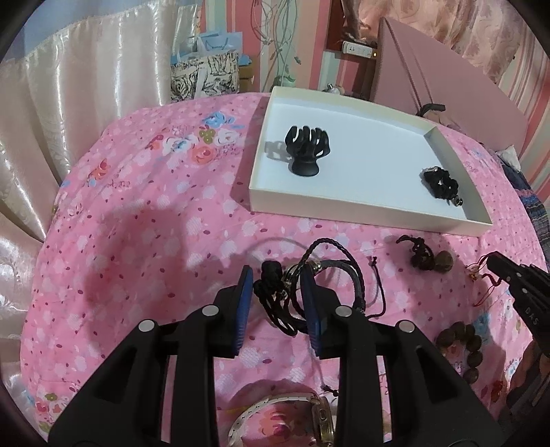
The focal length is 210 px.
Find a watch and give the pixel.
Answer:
[325, 421]

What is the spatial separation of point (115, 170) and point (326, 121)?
0.318m

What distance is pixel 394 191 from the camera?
23.2 cm

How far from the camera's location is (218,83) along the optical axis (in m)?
0.500

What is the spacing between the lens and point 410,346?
5.2 cm

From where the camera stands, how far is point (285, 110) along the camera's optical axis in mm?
314

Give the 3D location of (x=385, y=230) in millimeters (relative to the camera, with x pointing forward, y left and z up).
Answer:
(200, -115, -12)

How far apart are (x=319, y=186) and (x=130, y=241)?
200mm

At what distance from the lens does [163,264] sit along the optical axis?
0.518 feet

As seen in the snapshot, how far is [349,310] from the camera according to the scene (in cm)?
7.5

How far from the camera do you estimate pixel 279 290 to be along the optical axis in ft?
0.396

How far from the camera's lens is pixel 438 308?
0.150 m

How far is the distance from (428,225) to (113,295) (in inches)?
12.70

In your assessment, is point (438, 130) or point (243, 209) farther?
point (438, 130)

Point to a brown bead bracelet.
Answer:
(471, 347)

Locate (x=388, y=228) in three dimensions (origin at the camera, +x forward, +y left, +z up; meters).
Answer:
(0.202, -0.120, -0.010)

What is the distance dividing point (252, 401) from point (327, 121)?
359 mm

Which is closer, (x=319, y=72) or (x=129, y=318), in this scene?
(x=129, y=318)

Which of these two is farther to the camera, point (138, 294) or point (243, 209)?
point (243, 209)
